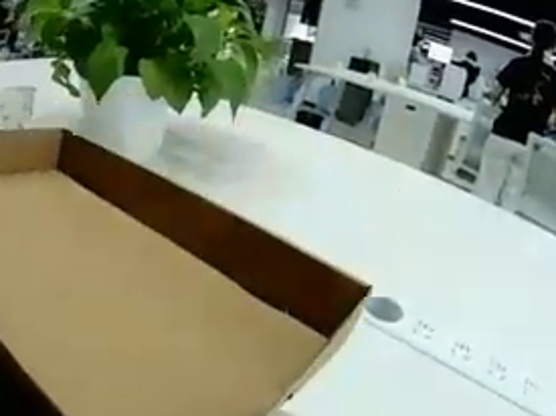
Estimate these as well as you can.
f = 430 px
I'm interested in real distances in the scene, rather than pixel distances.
Q1. dist the point at x=269, y=138 to the point at x=439, y=346?
A1. 620 mm.

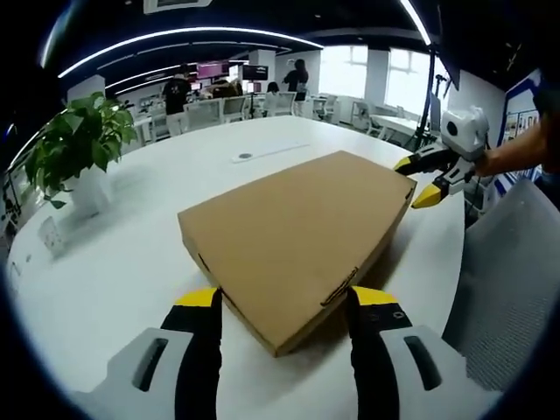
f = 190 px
Q2. dist the flat brown cardboard shoe box seen at x=297, y=236 to the point at x=313, y=95?
A2. 5397 mm.

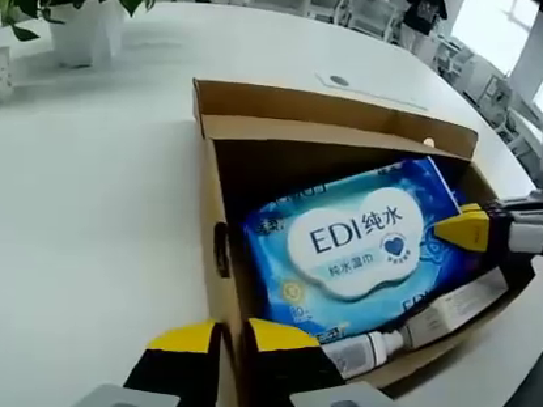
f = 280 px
Q3. dist the point at x=72, y=305 to the white pot seen at x=87, y=34?
A3. 410 mm.

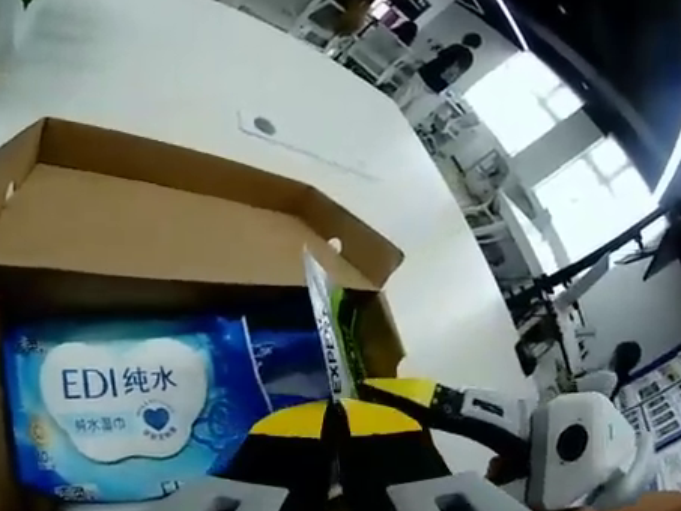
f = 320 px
Q4. dist the open cardboard shoe box seen at x=146, y=226 to the round white table seen at x=146, y=68?
A4. 323 mm.

